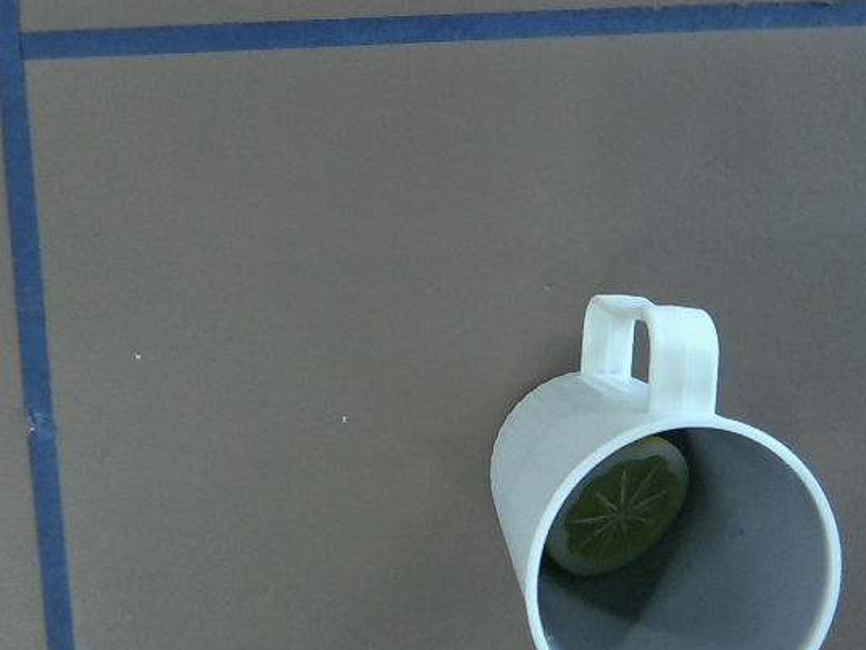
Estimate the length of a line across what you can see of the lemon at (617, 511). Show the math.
Physical span ≈ 5.3 cm
Opposite edges: (562, 567), (677, 452)
Span in pixels = √((677 − 562)² + (567 − 452)²) = 163 px
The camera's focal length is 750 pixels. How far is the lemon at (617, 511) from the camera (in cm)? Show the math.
Distance from the camera = focal length × physical span / span in pixels = 750 × 5.3 / 163 = 24.4 cm
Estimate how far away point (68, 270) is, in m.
0.240
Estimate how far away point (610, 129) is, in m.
0.248
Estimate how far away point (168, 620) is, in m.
0.258
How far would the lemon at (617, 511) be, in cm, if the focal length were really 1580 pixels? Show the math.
Distance from the camera = focal length × physical span / span in pixels = 1580 × 5.3 / 163 = 51.4 cm
